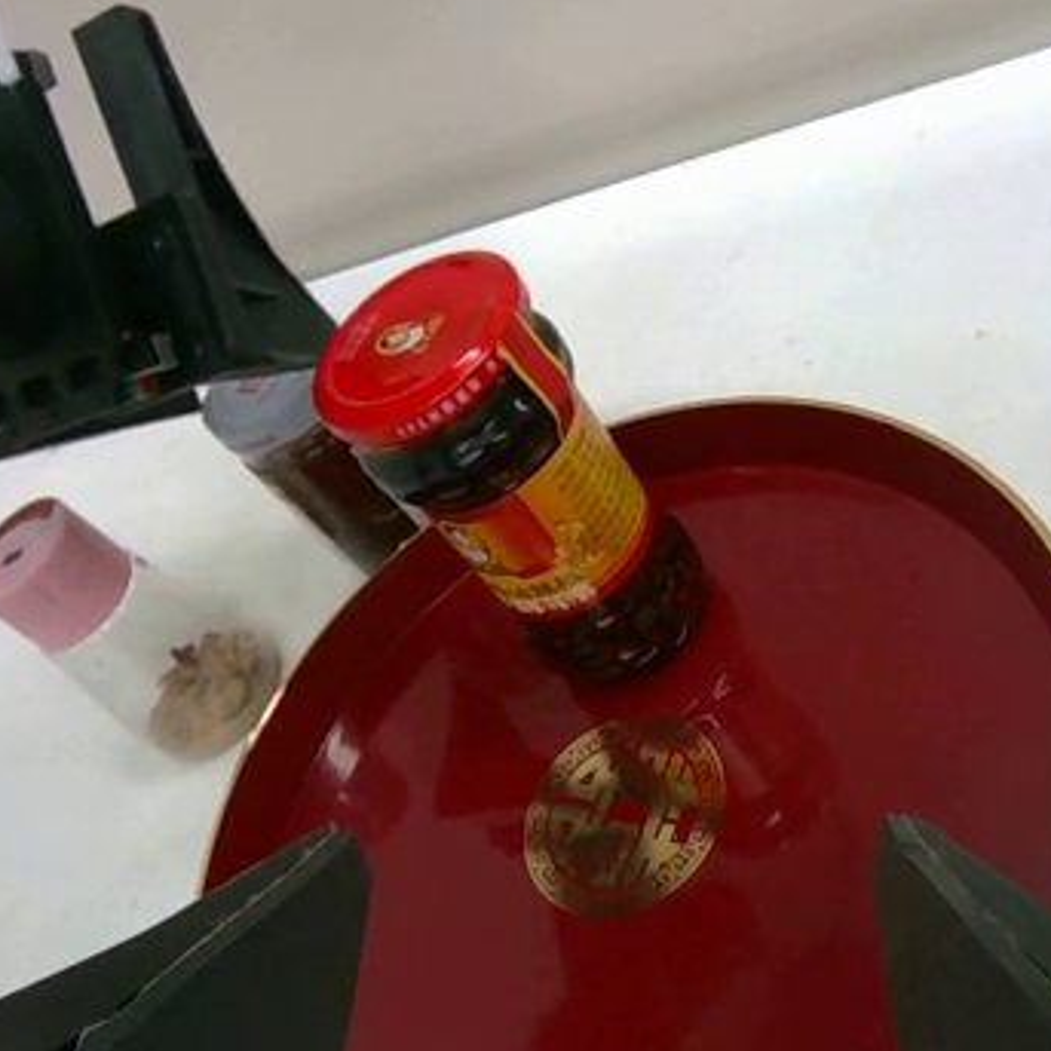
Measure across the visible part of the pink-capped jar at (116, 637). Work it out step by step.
True span: about 5.1 cm
Opposite edges: (84, 686), (160, 571)
Span in pixels = sqrt((160 - 84)^2 + (686 - 571)^2) = 138 px
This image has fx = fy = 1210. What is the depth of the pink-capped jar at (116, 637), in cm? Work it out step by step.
Depth = focal length * true span / span in pixels = 1210 * 5.1 / 138 = 44.7 cm
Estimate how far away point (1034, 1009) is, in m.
0.088
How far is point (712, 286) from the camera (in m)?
0.508
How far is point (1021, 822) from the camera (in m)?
0.318
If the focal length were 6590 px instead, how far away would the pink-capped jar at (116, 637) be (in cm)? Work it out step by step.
Depth = focal length * true span / span in pixels = 6590 * 5.1 / 138 = 243.5 cm
